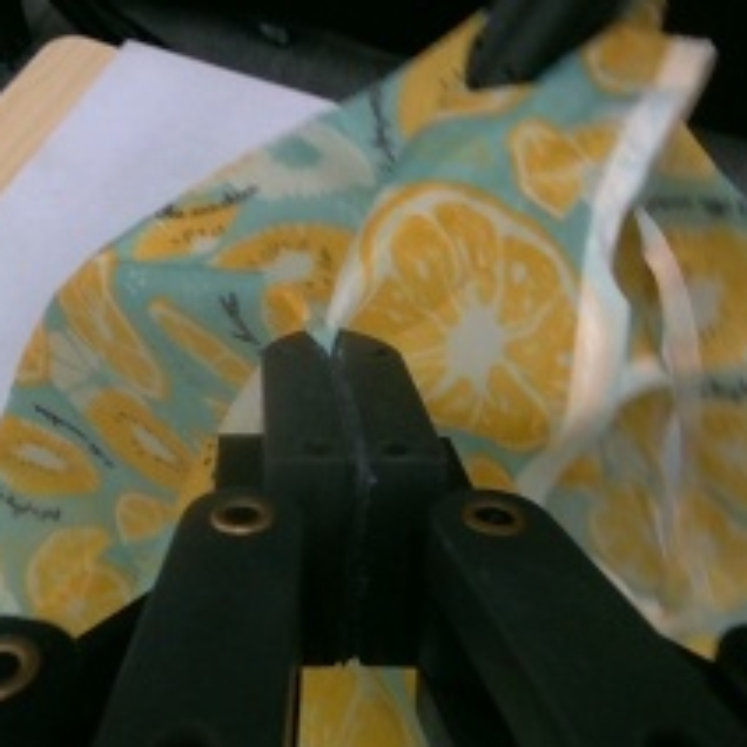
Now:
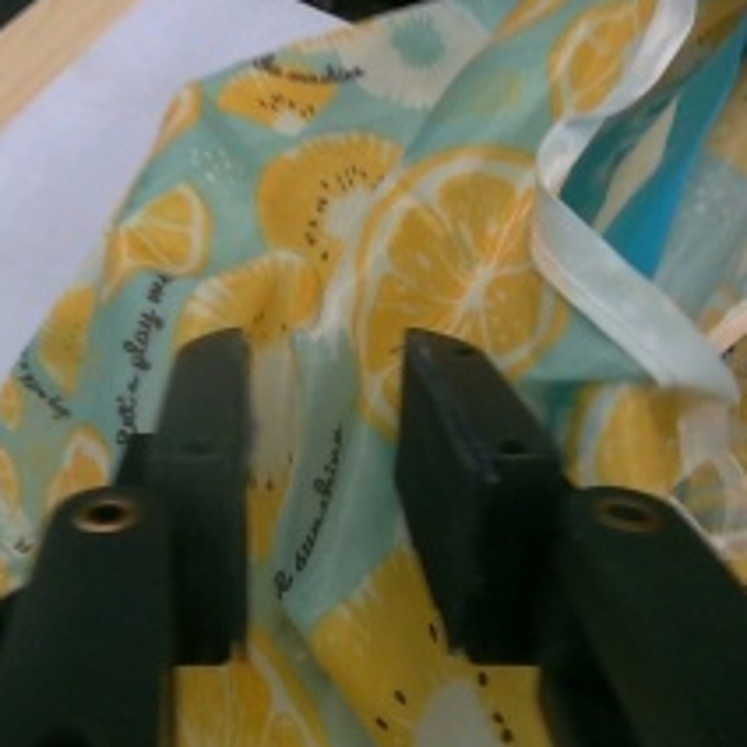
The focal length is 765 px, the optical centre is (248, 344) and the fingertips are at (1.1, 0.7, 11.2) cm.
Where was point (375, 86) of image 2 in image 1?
[271, 194]
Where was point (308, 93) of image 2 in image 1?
[213, 218]
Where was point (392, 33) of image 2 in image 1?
[271, 155]
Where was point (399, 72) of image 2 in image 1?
[290, 176]
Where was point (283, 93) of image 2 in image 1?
[191, 227]
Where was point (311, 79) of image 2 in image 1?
[213, 208]
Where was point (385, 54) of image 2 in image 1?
[272, 169]
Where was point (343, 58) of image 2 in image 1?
[236, 184]
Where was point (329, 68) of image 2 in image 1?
[226, 196]
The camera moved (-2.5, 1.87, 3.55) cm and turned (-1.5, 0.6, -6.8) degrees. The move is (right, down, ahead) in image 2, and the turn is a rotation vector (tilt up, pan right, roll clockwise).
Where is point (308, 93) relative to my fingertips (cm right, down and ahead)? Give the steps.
Same point in image 1: (213, 218)
Lens distortion: small
With the camera's turn undone = (213, 218) rotated by (1.5, -0.6, 6.8) degrees = (221, 194)
Parallax in y = 194 - 93 = 101 px
Pixels from centre = 194 - 344 = -150 px
Depth = (focal length · move down - pixels from centre · move ahead) / parallax = (765 · 1.87 - (-150) · 3.55) / 101 = (1430.55 - (-532.5)) / 101 = 1963.05 / 101 = 19.4 cm
Right of the camera = (x - centre x) · depth / focal length = (308 - 248) · 19.4 / 765 = 1.5 cm
Down from the camera = (y - centre y) · depth / focal length = (93 - 344) · 19.4 / 765 = -6.4 cm
Offset = (right, down, depth) - fingertips = (1.5, -6.4, 19.4) - (1.1, 0.7, 11.2) = (0.4, -7.1, 8.2) cm
If I closed now, would that point be between the fingertips? no
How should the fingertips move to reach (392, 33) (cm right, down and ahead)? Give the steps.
Same point in image 1: (271, 155)
Lens distortion: small
With the camera's turn undone = (271, 155) rotated by (1.5, -0.6, 6.8) degrees = (287, 137)
Parallax in x = 287 - 392 = -105 px
Pixels from centre = 287 - 248 = 39 px
Depth = (focal length · move right - pixels from centre · move ahead) / parallax = (765 · (-2.5) - 39 · 3.55) / (-105) = (-1912.5 - 138.45) / (-105) = -2050.95 / (-105) = 19.5 cm
Right of the camera = (x - centre x) · depth / focal length = (392 - 248) · 19.5 / 765 = 3.7 cm
Down from the camera = (y - centre y) · depth / focal length = (33 - 344) · 19.5 / 765 = -7.9 cm
Offset = (right, down, depth) - fingertips = (3.7, -7.9, 19.5) - (1.1, 0.7, 11.2) = (2.6, -8.6, 8.3) cm
If I closed now, would that point be between the fingertips? no
